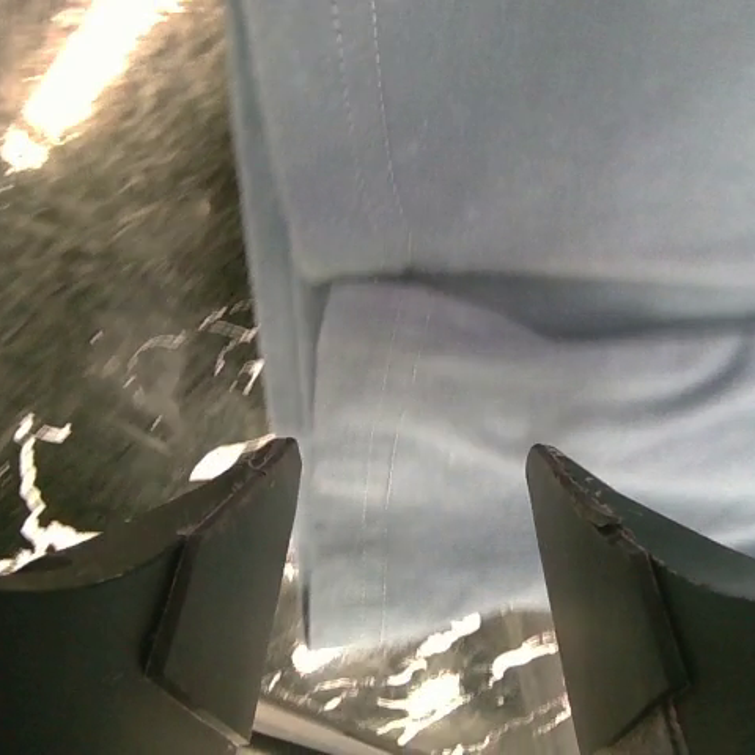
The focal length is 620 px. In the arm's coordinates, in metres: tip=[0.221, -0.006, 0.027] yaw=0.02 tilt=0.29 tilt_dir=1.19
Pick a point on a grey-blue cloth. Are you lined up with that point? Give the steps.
Grey-blue cloth: pixel (696, 169)
Where the gripper would land: (405, 415)
Gap right in the image ≈ 0.066 m
Gap up in the image ≈ 0.063 m
Image right, in the arm's axes = (cos(yaw), sin(yaw)) = (cos(0.02), sin(0.02)) = (1.000, 0.020)
Image up, in the arm's axes = (-sin(yaw), cos(yaw)) = (-0.020, 1.000)
Move = gap right × image right + gap up × image up = 0.066 × (1.000, 0.020) + 0.063 × (-0.020, 1.000) = (0.065, 0.064) m
Target = tip + move = (0.221, -0.006) + (0.065, 0.064) = (0.286, 0.058) m
Length of the move = √(0.065² + 0.064²) = 0.091 m
Lined up (within 0.02 m)? 0.091 ≥ 0.02, so no
